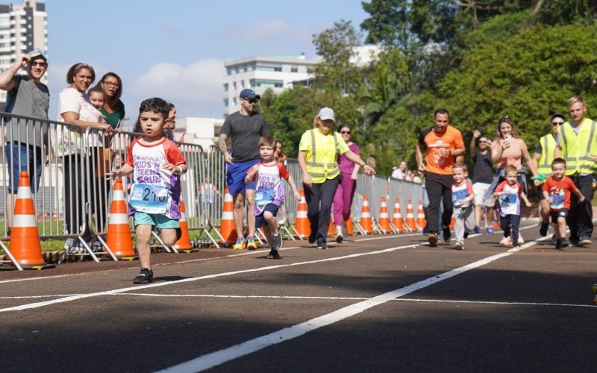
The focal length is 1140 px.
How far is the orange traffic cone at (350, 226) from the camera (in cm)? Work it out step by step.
Opposite edges: (350, 217), (352, 235)
Actual size ~ 38.2 cm
Apparent size = sqrt((352 - 350)**2 + (235 - 217)**2) = 18 px
Depth = focal length * actual size / apparent size = 1140 * 38.2 / 18 = 2419.3 cm
